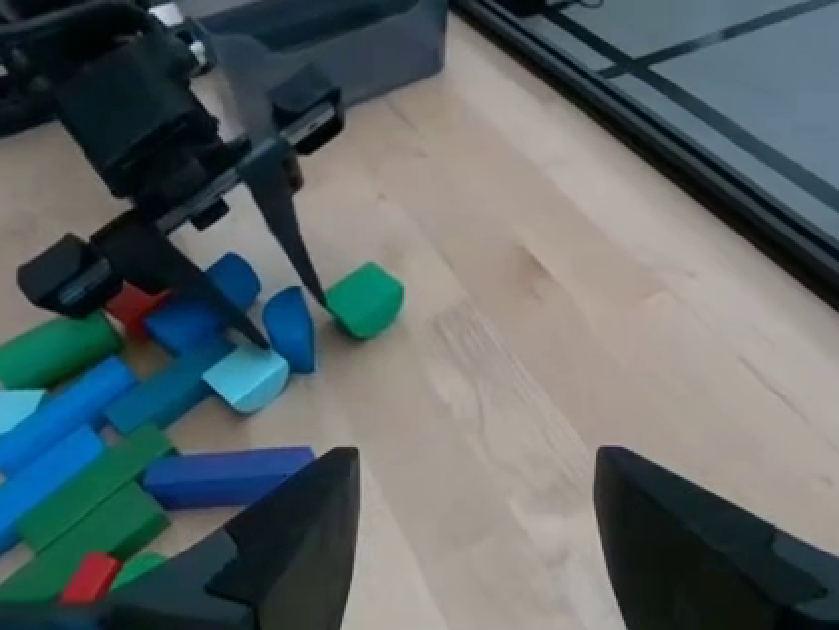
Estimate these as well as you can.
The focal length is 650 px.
Would a sideways shift to the camera's right take the gripper away from or toward the small blue block at <221, 477>?
Away from.
Reading the image from its top edge downward, does the small blue block at <221, 477> come after the light blue block at <247, 376>?
Yes.
Starting from the centre of the picture, which direction leads toward the small blue block at <221, 477>, right or left?
Left.
If the arm jogs its gripper a bit to the left in the camera image, does that move it toward or away from the light blue block at <247, 376>?
Toward.
